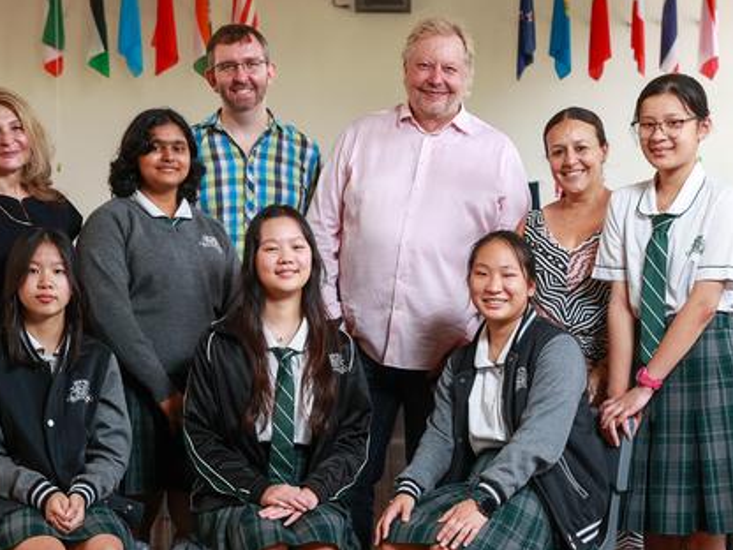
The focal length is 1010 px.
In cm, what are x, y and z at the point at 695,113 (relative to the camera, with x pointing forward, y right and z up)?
(250, 80, 39)

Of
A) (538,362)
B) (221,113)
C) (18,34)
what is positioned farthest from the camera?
(18,34)

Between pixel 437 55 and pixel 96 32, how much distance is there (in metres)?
10.2

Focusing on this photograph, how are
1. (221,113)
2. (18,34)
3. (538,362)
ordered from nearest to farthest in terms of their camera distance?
(538,362) → (221,113) → (18,34)

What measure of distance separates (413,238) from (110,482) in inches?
38.9

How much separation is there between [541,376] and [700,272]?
0.46 m

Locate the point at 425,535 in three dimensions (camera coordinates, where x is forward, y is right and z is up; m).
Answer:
(2.33, 0.14, -0.60)

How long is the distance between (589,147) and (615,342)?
0.52 meters

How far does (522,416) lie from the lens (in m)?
2.44

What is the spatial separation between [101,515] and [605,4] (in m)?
10.3

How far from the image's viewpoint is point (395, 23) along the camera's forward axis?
12.2 metres

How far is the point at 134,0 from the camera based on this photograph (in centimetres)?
1158

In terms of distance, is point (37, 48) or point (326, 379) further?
point (37, 48)

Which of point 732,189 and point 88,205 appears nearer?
point 732,189

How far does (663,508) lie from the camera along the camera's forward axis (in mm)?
2525

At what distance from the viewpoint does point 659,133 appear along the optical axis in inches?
98.7

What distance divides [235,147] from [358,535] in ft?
3.77

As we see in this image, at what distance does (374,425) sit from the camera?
279cm

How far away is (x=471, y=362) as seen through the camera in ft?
8.35

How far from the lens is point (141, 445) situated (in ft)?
8.80

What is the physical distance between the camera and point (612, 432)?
2517 millimetres

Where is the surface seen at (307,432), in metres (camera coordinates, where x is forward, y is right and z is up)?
(2.55, -0.15, -0.40)

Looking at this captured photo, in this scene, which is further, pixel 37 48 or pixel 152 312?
pixel 37 48
